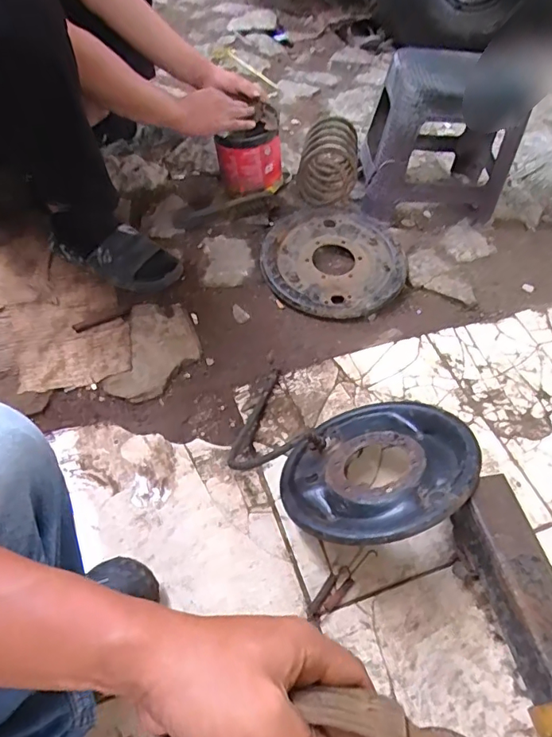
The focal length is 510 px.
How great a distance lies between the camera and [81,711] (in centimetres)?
47.5

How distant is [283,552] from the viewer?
73.1cm

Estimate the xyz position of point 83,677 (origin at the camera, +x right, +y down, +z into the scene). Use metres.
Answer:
(-0.091, 0.147, 0.242)

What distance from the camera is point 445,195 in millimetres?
1193

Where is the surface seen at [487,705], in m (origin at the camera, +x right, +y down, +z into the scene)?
(0.260, 0.414, 0.625)

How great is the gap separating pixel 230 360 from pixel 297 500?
1.099ft

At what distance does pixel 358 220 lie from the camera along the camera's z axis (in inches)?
44.03

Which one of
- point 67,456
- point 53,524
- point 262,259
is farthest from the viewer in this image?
point 262,259

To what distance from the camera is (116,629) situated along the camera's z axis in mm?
239

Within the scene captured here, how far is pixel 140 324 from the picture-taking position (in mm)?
938

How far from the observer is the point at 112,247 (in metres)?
0.971

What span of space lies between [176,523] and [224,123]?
76.4cm

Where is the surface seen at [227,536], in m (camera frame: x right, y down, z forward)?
(-0.070, 0.246, 0.745)

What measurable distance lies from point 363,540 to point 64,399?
544 millimetres

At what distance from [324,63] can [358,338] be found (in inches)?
51.39

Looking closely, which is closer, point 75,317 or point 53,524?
point 53,524

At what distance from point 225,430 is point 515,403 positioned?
516mm

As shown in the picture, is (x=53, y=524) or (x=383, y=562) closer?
(x=53, y=524)

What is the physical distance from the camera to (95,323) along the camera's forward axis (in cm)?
94.5

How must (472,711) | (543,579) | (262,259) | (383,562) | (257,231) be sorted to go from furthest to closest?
(257,231)
(262,259)
(383,562)
(472,711)
(543,579)

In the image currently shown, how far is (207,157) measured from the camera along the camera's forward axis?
1.279 meters

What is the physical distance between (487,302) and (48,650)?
1006 mm

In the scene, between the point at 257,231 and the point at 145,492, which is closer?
the point at 145,492
